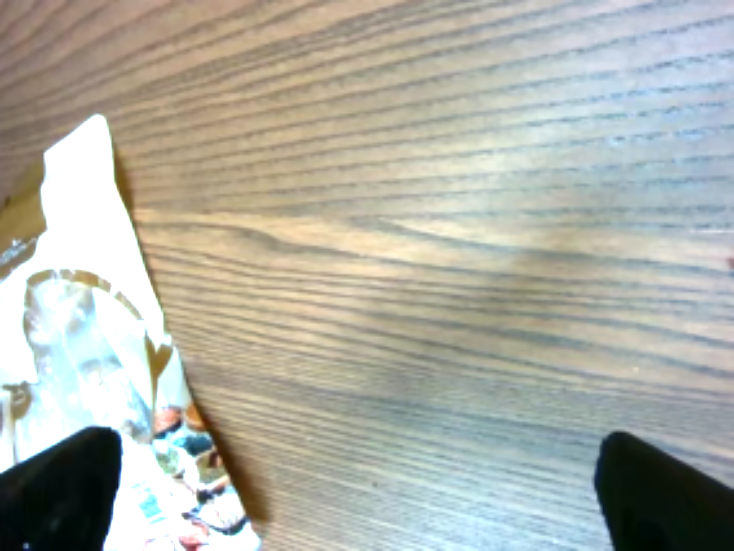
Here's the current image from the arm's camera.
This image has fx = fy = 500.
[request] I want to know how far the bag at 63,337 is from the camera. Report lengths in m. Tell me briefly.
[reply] 0.241 meters.
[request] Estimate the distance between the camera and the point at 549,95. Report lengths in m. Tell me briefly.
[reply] 0.173 meters.
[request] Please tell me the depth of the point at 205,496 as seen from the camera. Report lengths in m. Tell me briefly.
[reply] About 0.219 meters.
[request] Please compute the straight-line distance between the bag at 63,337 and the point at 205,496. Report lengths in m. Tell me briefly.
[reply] 0.105 meters or so.
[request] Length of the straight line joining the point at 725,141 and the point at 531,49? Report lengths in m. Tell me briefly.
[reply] Around 0.069 meters.
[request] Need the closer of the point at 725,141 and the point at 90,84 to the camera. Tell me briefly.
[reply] The point at 725,141 is nearer.
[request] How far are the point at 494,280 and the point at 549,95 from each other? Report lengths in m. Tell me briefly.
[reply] Roughly 0.068 meters in a straight line.
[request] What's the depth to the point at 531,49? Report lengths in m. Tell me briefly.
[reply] Depth: 0.173 meters.
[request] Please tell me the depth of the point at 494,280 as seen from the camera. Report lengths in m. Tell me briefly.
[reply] 0.185 meters, roughly.
